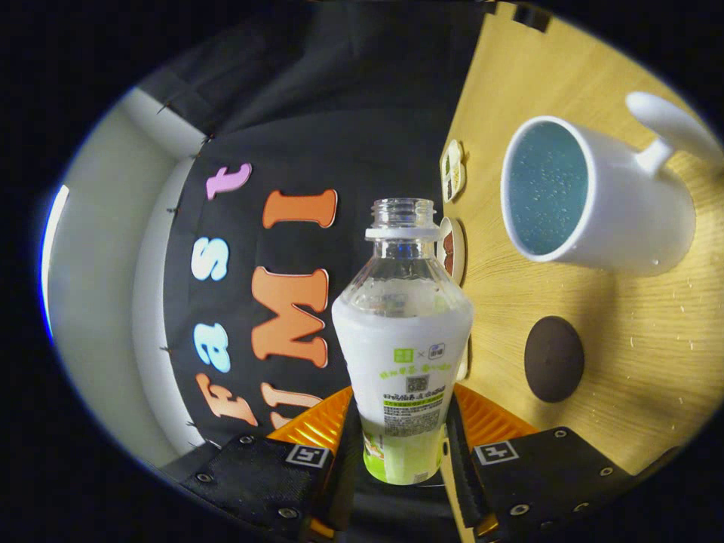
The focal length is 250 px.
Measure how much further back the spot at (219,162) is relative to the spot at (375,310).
97.8 cm

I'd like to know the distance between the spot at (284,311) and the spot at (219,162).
103.4 cm

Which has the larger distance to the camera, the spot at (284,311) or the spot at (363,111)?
the spot at (363,111)

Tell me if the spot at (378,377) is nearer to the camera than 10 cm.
yes

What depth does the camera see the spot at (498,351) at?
28.0 cm

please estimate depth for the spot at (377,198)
78.8 cm

